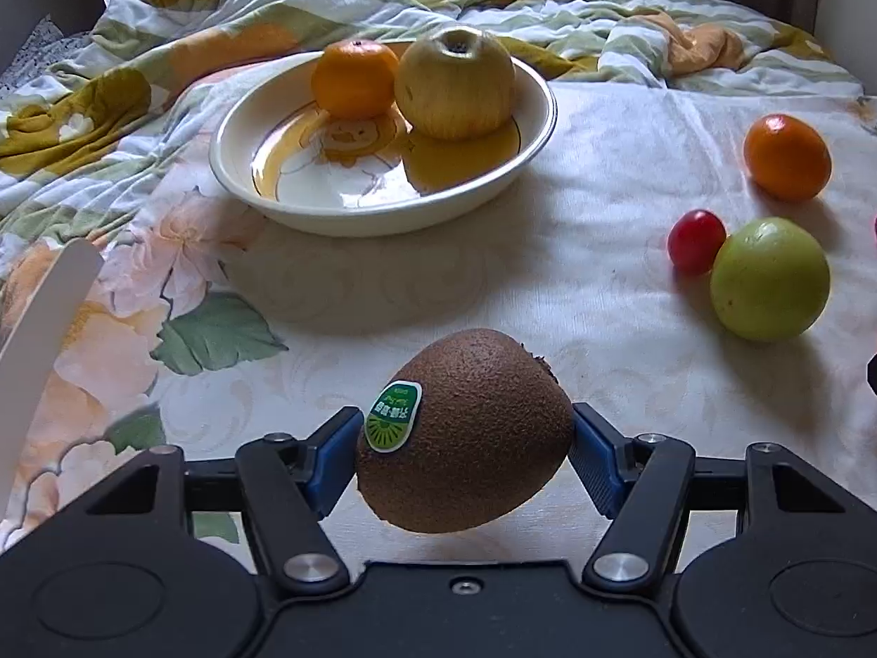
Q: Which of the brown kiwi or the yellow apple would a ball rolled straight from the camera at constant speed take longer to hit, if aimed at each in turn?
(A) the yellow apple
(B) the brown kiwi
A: A
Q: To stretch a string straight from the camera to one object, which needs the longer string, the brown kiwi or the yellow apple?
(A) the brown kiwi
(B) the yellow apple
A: B
